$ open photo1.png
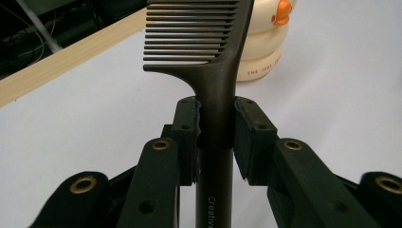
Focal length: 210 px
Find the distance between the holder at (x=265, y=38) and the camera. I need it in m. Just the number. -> 0.198
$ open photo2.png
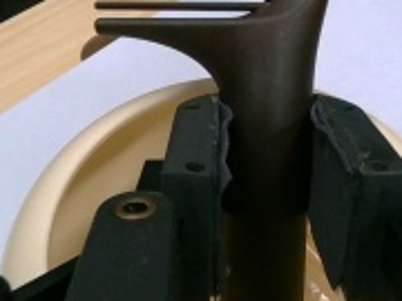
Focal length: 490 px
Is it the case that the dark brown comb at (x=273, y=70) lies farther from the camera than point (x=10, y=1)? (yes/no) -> No.
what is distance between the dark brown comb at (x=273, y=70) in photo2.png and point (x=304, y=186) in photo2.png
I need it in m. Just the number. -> 0.026
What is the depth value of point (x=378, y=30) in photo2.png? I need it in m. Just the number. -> 0.296
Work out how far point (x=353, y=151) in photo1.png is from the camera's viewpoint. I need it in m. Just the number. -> 0.189
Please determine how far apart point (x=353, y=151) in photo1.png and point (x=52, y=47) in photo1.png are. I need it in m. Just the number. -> 1.678
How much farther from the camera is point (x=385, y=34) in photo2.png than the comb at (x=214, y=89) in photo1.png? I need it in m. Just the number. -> 0.197
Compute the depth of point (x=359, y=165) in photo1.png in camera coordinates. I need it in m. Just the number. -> 0.181
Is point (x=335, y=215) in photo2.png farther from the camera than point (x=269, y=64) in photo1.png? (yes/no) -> No.
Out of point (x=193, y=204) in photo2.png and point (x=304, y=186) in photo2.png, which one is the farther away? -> point (x=304, y=186) in photo2.png
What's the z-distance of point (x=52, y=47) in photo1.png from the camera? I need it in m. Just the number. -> 1.348
